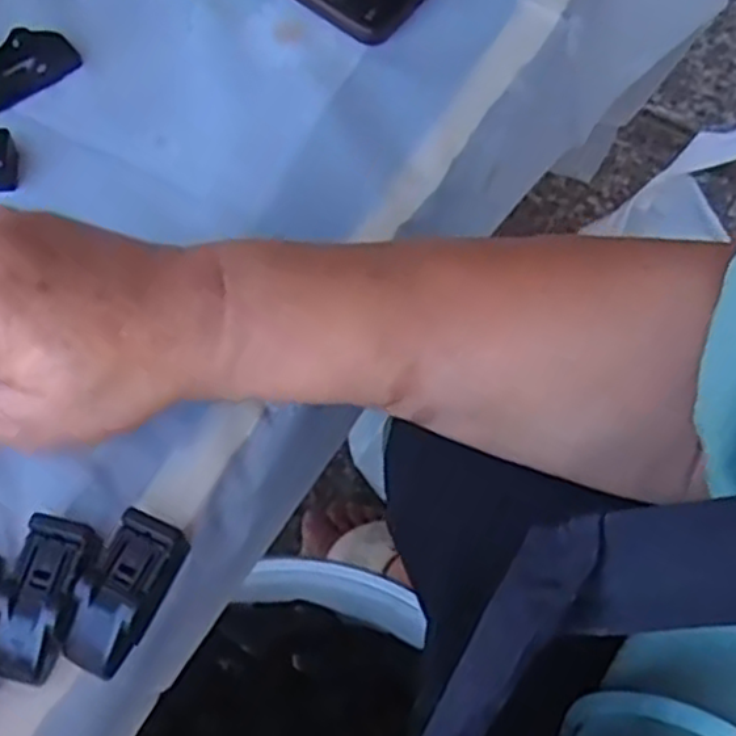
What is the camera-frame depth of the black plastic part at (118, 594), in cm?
28.4
